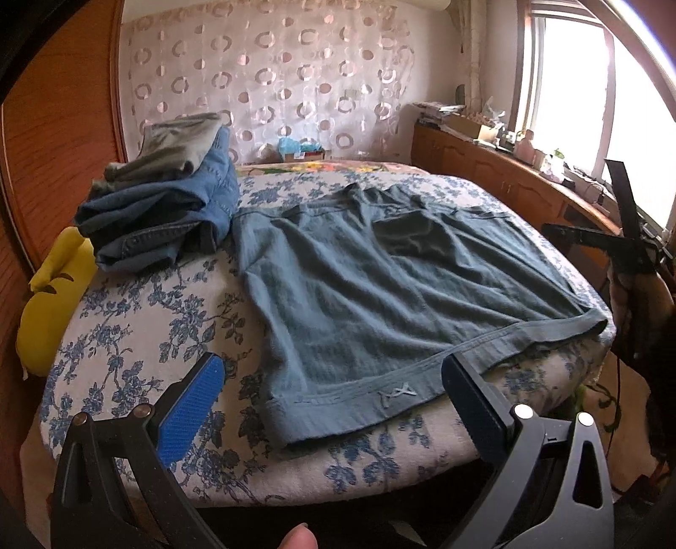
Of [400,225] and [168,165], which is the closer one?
[168,165]

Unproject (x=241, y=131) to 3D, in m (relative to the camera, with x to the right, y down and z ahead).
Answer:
(-0.687, -1.181, 1.675)

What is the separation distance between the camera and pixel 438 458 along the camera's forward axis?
122mm

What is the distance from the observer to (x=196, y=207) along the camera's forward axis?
0.733 ft

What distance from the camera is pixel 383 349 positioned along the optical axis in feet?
0.58

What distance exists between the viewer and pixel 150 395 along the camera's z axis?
138 millimetres

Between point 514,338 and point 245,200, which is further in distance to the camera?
point 245,200

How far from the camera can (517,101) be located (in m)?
1.18

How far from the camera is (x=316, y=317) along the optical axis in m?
0.20

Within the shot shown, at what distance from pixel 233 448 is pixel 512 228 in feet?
1.49

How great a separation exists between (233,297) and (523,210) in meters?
1.58

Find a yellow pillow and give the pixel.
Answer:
[51, 295]

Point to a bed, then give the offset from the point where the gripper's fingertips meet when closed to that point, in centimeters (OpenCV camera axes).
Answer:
[127, 338], offset (-17.2, 1.0, 3.9)

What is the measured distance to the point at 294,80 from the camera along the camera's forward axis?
59.61 inches

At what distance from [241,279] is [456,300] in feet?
0.62

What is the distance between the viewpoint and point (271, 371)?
0.14 m

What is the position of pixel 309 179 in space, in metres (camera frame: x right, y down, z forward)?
(-0.037, -0.184, 0.429)

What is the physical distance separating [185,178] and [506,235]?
42.6 cm

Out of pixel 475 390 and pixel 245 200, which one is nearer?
pixel 475 390

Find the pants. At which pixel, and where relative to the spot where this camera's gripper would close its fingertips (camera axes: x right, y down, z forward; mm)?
(380,295), offset (42, -26, 84)
